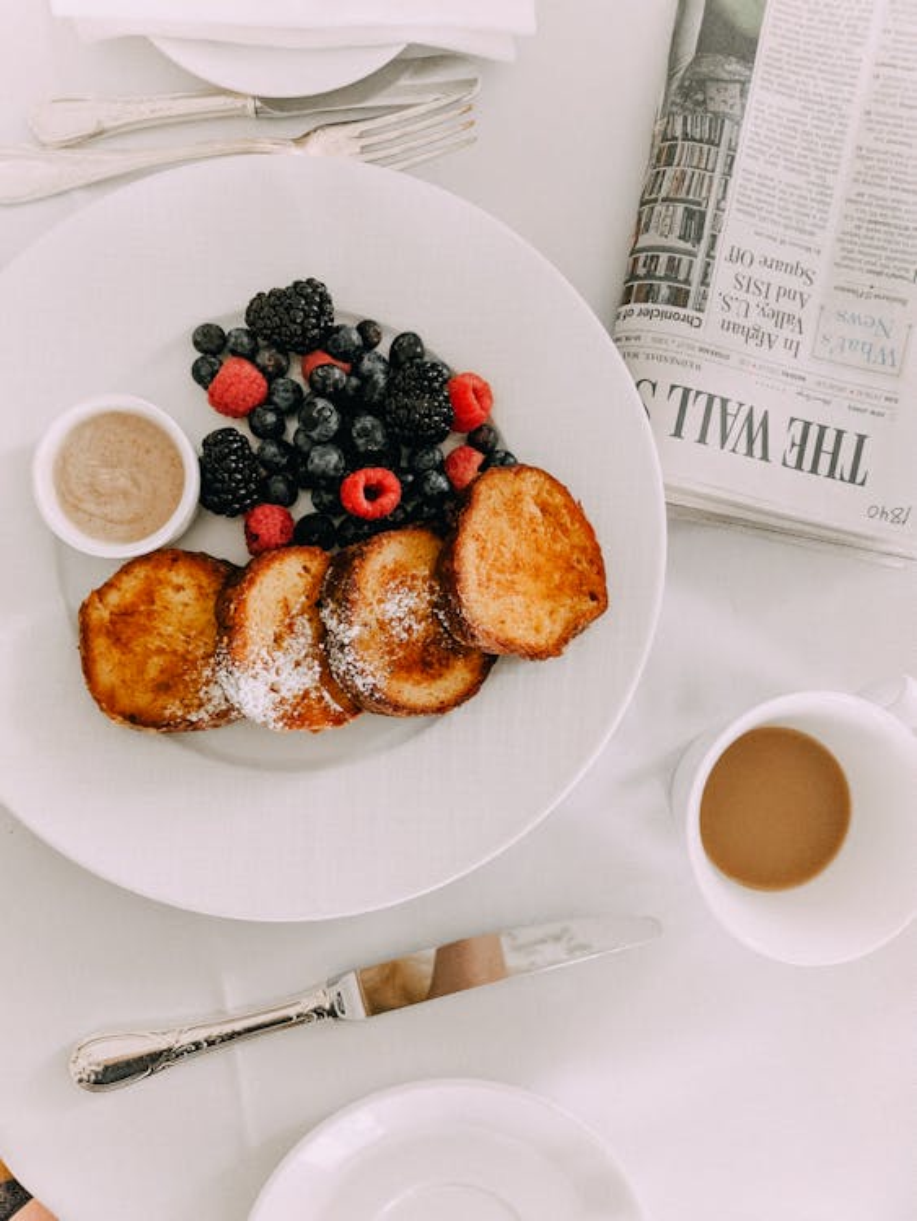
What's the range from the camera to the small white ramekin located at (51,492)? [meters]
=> Roughly 0.584 m.
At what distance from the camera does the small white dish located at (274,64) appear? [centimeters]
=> It's 60.7 cm away.
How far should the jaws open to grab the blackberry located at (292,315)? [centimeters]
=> My estimate is 2.5 cm.
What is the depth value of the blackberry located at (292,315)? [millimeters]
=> I'd estimate 591 mm.
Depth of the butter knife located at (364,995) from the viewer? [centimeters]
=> 60.6 cm or so.
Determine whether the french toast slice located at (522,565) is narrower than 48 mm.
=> No.
